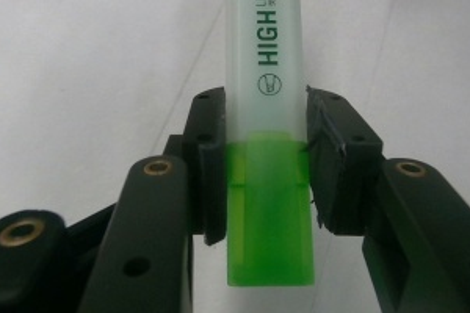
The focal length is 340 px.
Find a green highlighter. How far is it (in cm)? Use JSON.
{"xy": [268, 224], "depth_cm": 8.7}
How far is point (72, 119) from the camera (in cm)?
17.0
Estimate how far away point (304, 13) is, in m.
0.186
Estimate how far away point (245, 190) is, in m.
0.089
